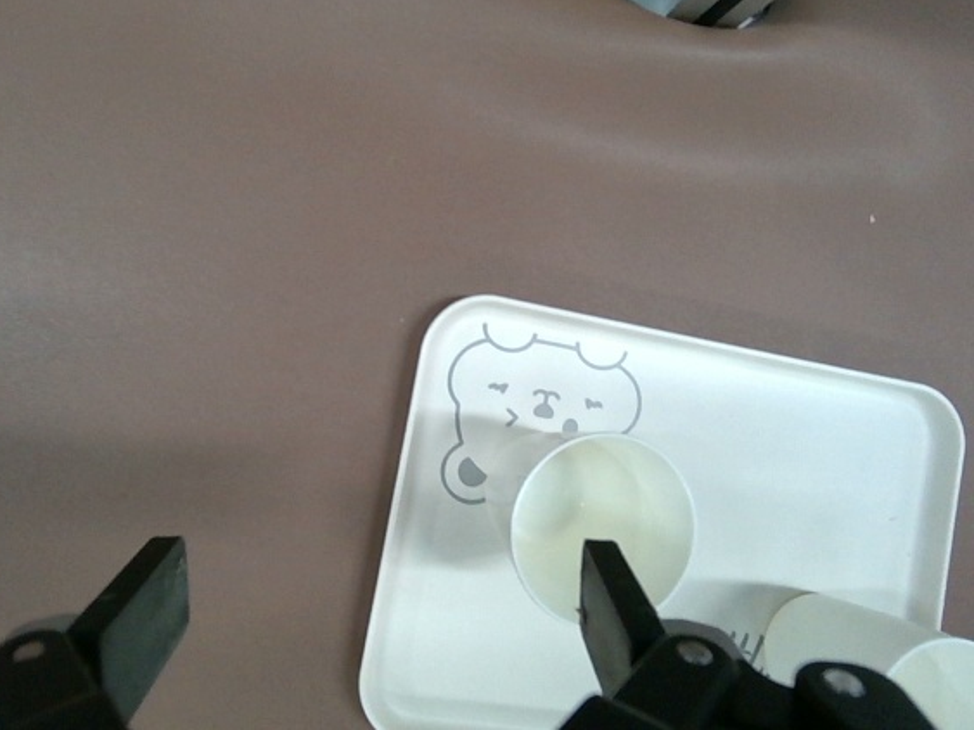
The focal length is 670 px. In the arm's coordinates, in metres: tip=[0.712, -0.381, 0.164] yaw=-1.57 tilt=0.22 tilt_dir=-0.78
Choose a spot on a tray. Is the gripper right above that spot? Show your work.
Tray: pixel (822, 469)
Where the gripper would land: (353, 473)
Offset right in the picture ~ 0.254 m
Offset up in the picture ~ -0.009 m
Picture right, in the arm's axes = (cos(yaw), sin(yaw)) = (cos(-1.57), sin(-1.57)) = (0.001, -1.000)
Picture up, in the arm's axes = (-sin(yaw), cos(yaw)) = (1.000, 0.001)
Move = offset right * picture right + offset up * picture up = 0.254 * (0.001, -1.000) + (-0.009) * (1.000, 0.001) = (-0.009, -0.254) m
New position = tip + move = (0.712, -0.381) + (-0.009, -0.254) = (0.703, -0.635) m
Length of the move = sqrt((-0.009)**2 + (-0.254)**2) = 0.254 m
Lined up (within 0.02 m)? 0.254 >= 0.02, so no
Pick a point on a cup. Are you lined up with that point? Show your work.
Cup: pixel (561, 492)
Where the gripper would land: (353, 473)
Offset right in the picture ~ 0.104 m
Offset up in the picture ~ -0.013 m
Picture right, in the arm's axes = (cos(yaw), sin(yaw)) = (cos(-1.57), sin(-1.57)) = (0.001, -1.000)
Picture up, in the arm's axes = (-sin(yaw), cos(yaw)) = (1.000, 0.001)
Move = offset right * picture right + offset up * picture up = 0.104 * (0.001, -1.000) + (-0.013) * (1.000, 0.001) = (-0.013, -0.104) m
New position = tip + move = (0.712, -0.381) + (-0.013, -0.104) = (0.699, -0.485) m
Length of the move = sqrt((-0.013)**2 + (-0.104)**2) = 0.105 m
Lined up (within 0.02 m)? 0.105 >= 0.02, so no
